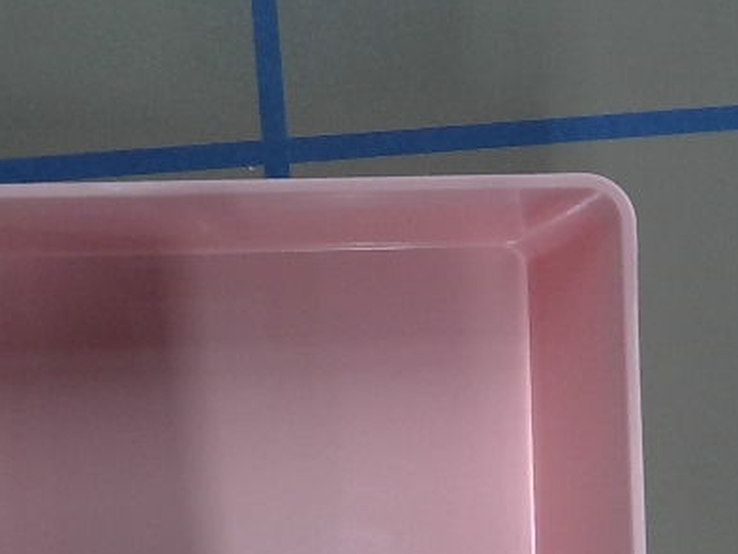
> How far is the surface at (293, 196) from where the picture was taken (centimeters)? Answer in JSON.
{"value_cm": 25.5}
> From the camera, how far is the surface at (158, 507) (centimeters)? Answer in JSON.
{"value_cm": 34.3}
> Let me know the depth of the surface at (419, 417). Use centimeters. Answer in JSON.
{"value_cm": 34.6}
